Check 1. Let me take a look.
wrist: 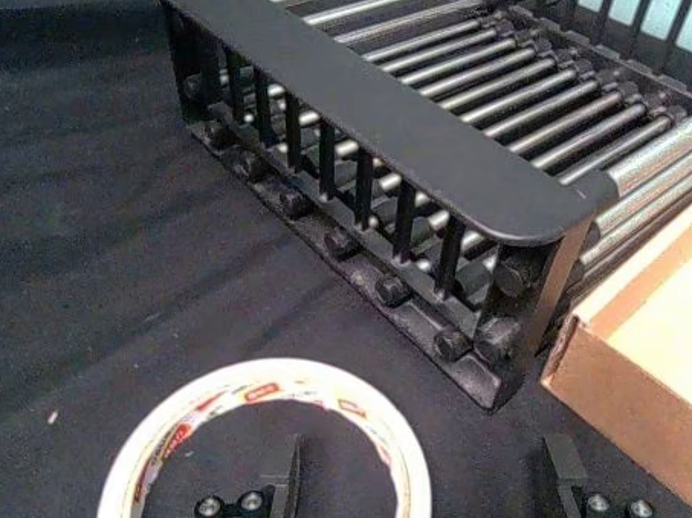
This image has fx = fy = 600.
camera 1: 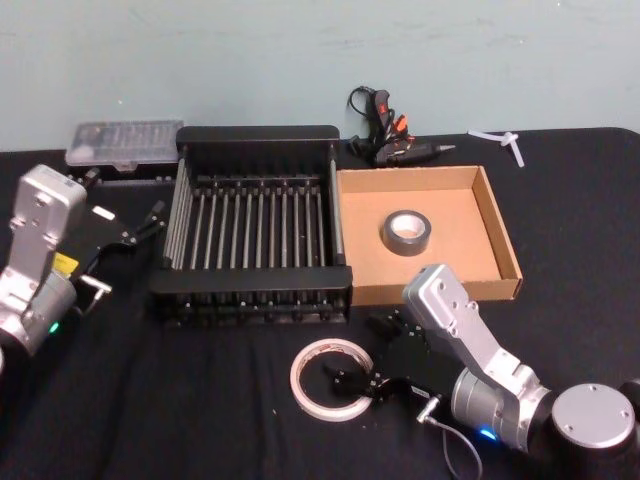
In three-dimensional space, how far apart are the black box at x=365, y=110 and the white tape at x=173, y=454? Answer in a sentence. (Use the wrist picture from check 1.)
They're about 4.8 inches apart.
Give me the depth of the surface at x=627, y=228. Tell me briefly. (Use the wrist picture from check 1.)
Estimated at 7.9 inches.
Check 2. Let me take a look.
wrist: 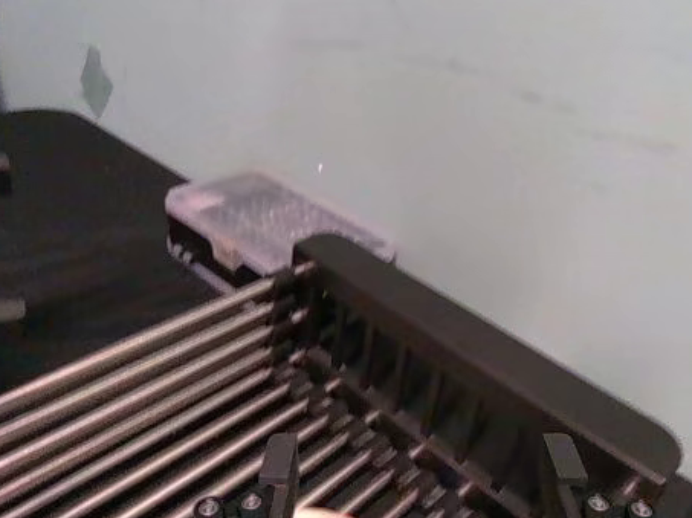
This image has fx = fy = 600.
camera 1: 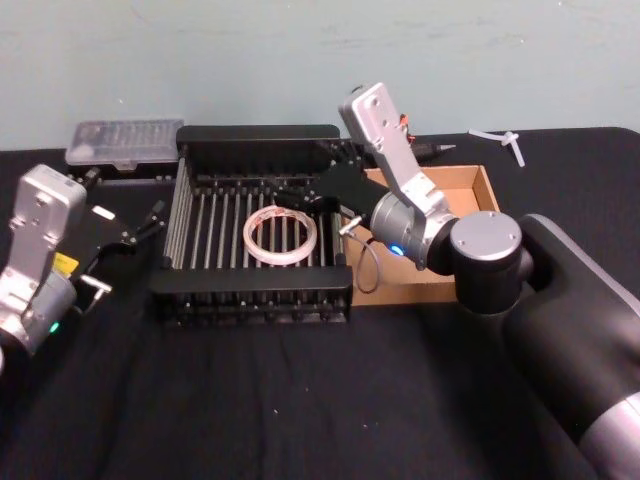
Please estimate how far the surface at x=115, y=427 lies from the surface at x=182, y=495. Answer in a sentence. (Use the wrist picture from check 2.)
It comes to 1.8 inches.
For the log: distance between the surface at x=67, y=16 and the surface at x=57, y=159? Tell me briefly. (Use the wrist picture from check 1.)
Roughly 6.6 inches in a straight line.
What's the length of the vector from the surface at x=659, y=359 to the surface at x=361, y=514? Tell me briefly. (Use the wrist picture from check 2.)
About 7.1 inches apart.
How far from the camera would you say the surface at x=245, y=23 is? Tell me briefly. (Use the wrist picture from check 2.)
18.8 inches, roughly.
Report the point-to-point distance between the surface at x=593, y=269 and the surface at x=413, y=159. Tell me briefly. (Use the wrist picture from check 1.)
Around 3.3 inches.
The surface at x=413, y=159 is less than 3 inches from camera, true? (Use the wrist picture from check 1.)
No.
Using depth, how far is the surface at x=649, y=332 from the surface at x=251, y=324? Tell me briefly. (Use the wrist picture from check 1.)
~6.1 inches
